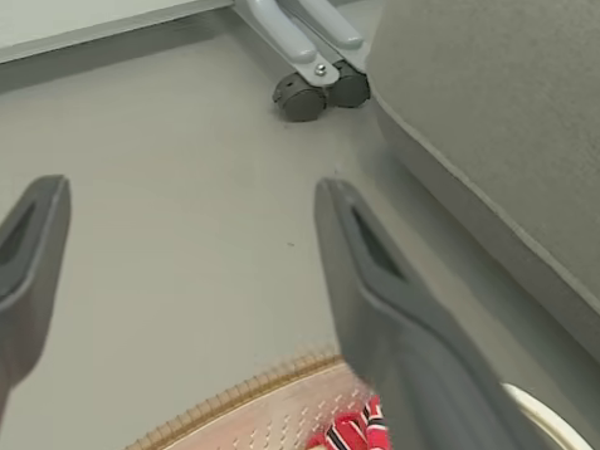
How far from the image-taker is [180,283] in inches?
23.36

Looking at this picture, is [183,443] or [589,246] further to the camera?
[589,246]

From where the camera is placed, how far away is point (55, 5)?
0.654 meters

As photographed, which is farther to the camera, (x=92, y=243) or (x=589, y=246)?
(x=92, y=243)

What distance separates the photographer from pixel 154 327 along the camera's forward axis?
56.1 cm

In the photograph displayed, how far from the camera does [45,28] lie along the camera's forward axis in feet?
2.188

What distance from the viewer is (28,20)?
64.6 centimetres

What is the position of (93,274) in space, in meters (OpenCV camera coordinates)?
(-0.199, 0.050, 0.581)

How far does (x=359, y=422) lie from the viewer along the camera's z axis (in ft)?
1.397

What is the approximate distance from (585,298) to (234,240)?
0.304 m

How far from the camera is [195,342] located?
559 mm

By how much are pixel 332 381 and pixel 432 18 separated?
12.29 inches

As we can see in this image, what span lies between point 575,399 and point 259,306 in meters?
0.280

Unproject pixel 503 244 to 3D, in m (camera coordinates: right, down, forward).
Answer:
(0.171, 0.015, 0.575)

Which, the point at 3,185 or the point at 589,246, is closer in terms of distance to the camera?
the point at 589,246

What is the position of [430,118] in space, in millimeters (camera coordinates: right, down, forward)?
(114, -96, 572)

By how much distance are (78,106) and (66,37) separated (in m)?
0.086

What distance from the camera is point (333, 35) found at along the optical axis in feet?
2.534

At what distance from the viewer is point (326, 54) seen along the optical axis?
2.506 feet

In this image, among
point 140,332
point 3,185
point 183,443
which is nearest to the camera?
point 183,443

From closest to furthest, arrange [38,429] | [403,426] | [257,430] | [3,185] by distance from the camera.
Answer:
[403,426] < [257,430] < [38,429] < [3,185]

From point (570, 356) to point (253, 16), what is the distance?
505 mm

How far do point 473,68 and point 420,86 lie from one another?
0.201 feet
